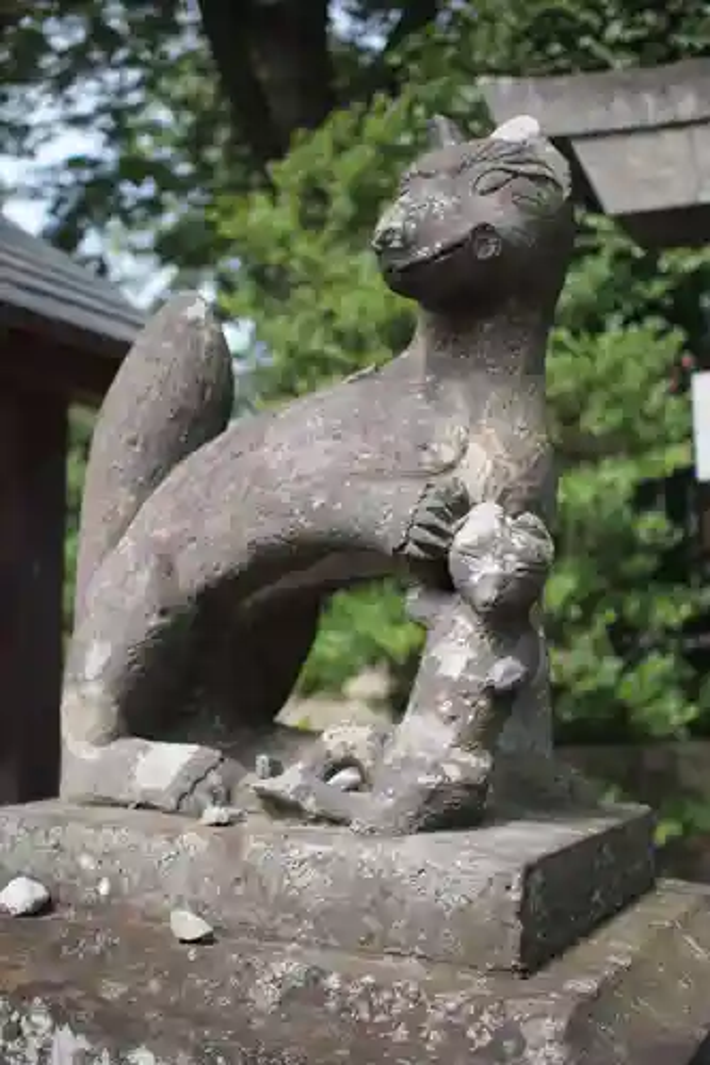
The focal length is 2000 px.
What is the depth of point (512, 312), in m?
1.95
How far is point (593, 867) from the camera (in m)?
1.88
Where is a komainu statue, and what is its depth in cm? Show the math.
Position in the image: (337, 520)
Endpoints: (171, 808), (549, 143)
Apparent size = √((549 - 171)² + (808 - 143)²) = 765 px
Physical size ≈ 75.0 cm
Depth = focal length · physical size / apparent size = 2000 · 75.0 / 765 = 196.1 cm
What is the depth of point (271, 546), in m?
1.96
